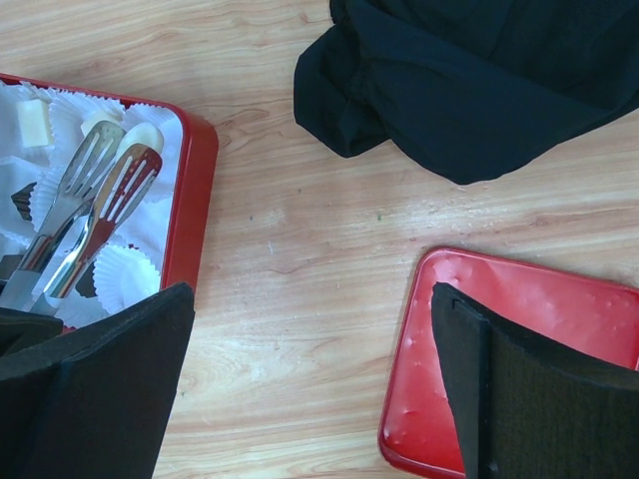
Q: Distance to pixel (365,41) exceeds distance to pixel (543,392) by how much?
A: approximately 18.1 centimetres
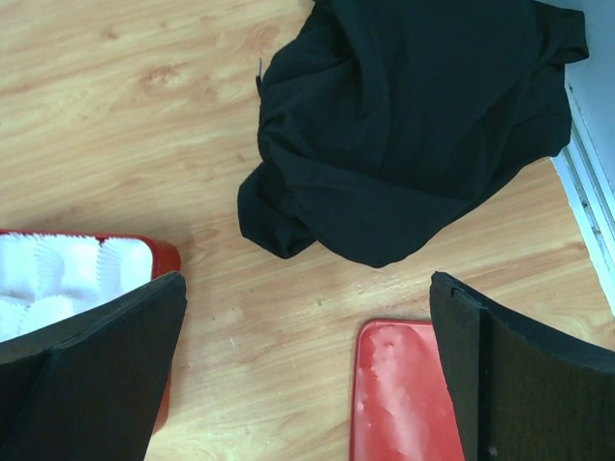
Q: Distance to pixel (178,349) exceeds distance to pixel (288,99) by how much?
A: approximately 5.8 centimetres
